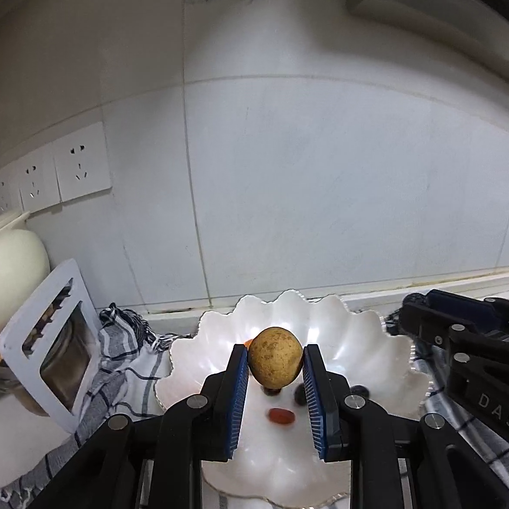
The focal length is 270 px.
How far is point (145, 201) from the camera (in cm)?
29.7
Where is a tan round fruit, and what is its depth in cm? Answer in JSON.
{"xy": [274, 349], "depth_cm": 10.8}
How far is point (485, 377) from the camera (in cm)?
6.8
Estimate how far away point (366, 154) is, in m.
0.302
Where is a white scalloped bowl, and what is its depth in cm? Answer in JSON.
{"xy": [274, 465], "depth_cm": 21.8}
